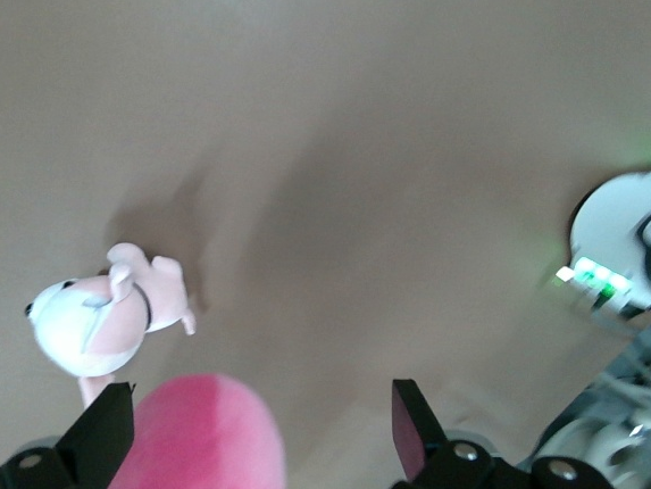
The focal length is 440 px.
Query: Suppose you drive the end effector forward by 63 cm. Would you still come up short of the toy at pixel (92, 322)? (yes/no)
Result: No
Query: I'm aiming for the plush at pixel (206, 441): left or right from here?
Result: Left!
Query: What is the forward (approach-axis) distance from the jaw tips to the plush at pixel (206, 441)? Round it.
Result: Approximately 12 cm.
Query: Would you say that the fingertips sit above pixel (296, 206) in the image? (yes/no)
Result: No.
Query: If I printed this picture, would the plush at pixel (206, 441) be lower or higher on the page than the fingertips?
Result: Lower.
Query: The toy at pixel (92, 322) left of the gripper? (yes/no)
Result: Yes
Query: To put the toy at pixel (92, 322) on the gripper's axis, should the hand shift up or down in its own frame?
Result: Down.
